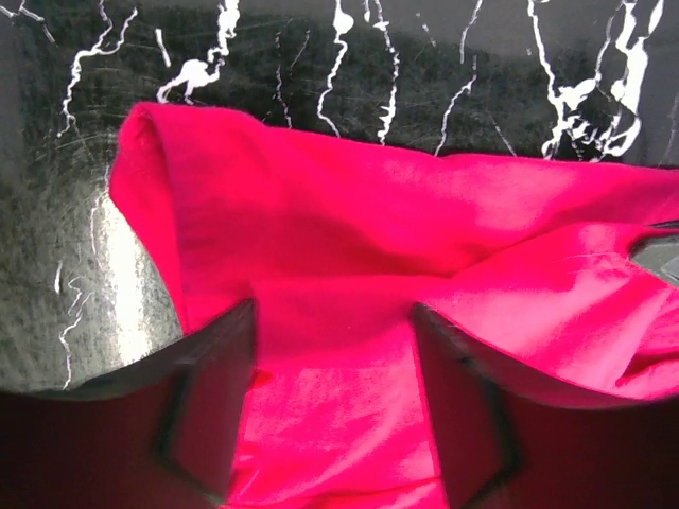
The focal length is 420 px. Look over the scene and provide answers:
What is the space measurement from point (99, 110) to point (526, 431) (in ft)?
0.51

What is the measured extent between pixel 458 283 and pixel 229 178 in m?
0.10

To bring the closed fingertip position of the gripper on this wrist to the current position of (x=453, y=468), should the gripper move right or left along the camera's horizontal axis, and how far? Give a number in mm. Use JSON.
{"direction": "right", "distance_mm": 29}

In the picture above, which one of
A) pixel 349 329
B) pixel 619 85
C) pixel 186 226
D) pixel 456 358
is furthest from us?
pixel 619 85

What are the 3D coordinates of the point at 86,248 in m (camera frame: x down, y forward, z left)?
(-0.004, 0.151, 0.094)

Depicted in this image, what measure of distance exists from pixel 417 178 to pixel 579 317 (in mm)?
100

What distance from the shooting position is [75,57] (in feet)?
0.43

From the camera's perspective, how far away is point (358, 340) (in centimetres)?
16.6

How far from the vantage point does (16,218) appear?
14.2cm

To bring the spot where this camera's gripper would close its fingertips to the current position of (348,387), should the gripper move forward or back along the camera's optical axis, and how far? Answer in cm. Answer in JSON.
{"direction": "forward", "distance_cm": 3.3}

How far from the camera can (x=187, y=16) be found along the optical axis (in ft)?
0.45

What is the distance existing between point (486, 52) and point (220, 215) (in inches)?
4.94

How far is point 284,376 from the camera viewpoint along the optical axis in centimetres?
17.2

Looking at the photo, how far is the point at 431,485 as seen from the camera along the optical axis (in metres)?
0.21

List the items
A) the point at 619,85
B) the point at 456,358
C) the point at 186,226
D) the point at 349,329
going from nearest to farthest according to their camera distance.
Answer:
the point at 456,358 < the point at 186,226 < the point at 349,329 < the point at 619,85

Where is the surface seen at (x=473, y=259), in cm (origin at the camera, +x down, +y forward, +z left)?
(0.0, 18.0, -5.8)

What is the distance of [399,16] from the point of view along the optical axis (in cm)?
15.4

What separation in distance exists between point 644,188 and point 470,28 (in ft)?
0.40

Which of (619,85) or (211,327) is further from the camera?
(619,85)

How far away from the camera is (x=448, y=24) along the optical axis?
0.16 m

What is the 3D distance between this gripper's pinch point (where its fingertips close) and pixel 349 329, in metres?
0.02

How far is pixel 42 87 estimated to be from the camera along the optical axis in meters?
0.13

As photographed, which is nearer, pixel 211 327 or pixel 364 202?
pixel 211 327

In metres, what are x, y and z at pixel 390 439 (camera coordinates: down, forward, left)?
(0.088, 0.200, -0.024)

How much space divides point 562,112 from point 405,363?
0.439 ft

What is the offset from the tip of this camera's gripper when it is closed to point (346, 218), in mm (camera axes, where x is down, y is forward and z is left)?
(-34, 5, -4)

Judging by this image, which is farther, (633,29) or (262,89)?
(633,29)
